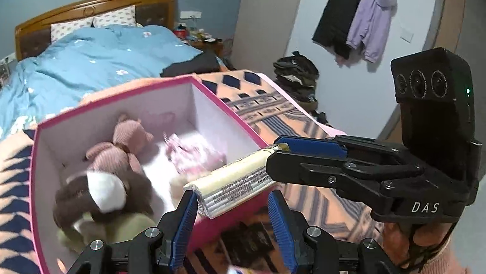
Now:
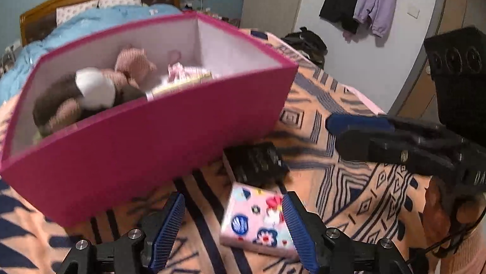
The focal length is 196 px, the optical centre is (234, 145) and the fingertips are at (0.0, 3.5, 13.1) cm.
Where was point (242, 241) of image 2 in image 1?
out of view
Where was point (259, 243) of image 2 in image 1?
out of view
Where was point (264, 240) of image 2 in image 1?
out of view
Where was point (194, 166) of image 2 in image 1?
[197, 247]
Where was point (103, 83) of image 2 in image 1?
[114, 190]
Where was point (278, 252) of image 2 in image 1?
out of view
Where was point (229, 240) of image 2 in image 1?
out of view
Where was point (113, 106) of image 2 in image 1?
[125, 209]
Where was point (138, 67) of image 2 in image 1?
[136, 140]
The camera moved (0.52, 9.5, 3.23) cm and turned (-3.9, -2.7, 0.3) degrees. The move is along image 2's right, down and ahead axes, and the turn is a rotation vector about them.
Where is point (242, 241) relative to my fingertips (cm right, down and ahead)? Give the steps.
Match in image 1: out of view, so can't triangulate
Depth ≈ 14.8 cm
Right of the camera ≈ 0.7 cm
Down from the camera ≈ 7.9 cm
Offset = (right, down, depth) - fingertips = (0.7, 7.9, 14.8) - (0.0, 3.5, 13.1) = (0.7, 4.4, 1.7) cm
If I closed now, would that point be between the fingertips? no
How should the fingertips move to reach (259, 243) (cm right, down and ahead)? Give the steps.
Match in image 1: out of view, so can't triangulate
Depth ≈ 14.6 cm
Right of the camera ≈ 2.1 cm
Down from the camera ≈ 8.0 cm
Offset = (right, down, depth) - fingertips = (2.1, 8.0, 14.6) - (0.0, 3.5, 13.1) = (2.1, 4.5, 1.5) cm
If I closed now, would that point be between the fingertips? no
